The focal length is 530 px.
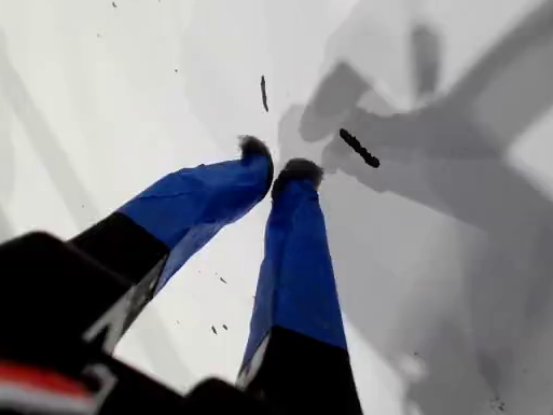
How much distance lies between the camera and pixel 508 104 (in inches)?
4.80

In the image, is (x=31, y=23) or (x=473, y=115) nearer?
(x=473, y=115)

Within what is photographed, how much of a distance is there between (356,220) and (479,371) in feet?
0.18

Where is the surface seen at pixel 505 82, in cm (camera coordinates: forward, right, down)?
(12.1, 5.1, -2.8)

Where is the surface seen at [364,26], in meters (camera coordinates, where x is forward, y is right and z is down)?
(0.143, 0.023, -0.048)

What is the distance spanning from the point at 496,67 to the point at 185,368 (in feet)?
0.70

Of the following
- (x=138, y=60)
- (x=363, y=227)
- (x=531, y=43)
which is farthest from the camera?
(x=138, y=60)

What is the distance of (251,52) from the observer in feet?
0.57

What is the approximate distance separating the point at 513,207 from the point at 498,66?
0.109 ft

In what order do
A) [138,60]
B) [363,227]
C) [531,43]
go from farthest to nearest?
[138,60] > [363,227] > [531,43]

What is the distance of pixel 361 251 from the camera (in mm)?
167

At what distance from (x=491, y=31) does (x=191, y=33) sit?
11.1cm

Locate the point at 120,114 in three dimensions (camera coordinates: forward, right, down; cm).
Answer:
(24.9, -7.3, -4.3)

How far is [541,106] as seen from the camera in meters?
0.12

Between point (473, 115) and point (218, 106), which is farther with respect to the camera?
point (218, 106)

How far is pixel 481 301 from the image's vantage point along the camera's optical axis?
14.1 cm

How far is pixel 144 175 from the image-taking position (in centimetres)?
24.8

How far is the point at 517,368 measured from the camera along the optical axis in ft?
0.46

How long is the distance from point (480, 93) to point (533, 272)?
0.148 feet

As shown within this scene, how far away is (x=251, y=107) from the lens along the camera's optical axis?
0.18 meters

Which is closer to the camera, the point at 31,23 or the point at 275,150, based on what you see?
the point at 275,150

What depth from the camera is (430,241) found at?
14.7cm

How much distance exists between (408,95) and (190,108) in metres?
0.10
